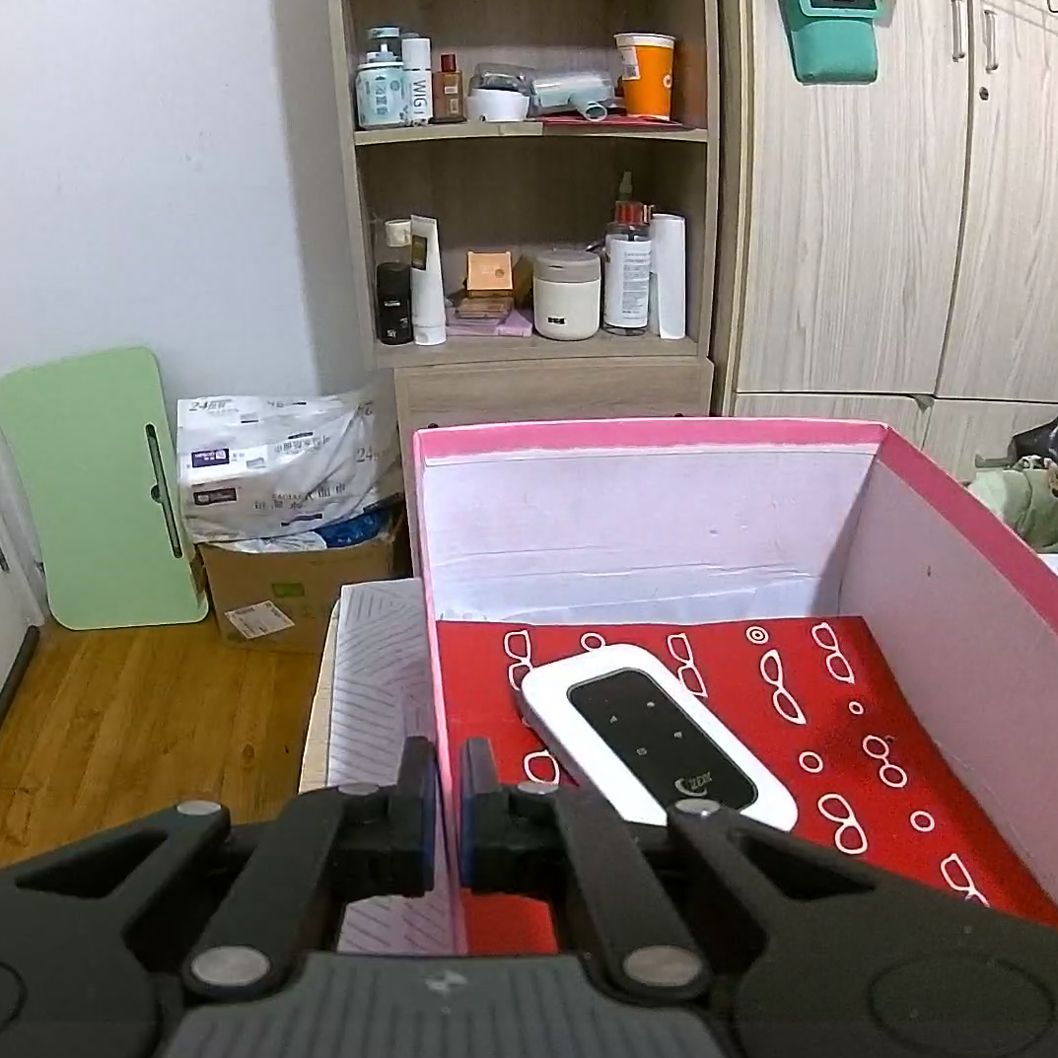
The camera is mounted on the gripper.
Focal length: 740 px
[request] If the image is read out row by row starting from the top, is the white tube reached before the tissue pack?
[reply] yes
[request] To crop the white tube out of the photo while keeping the tissue pack, which edge should you trim from: top or bottom?
[reply] top
[request] A laser rangefinder at the camera fires one pulse that strikes both the tissue pack and the white tube. Does the reflection off the tissue pack come back later?
[reply] yes
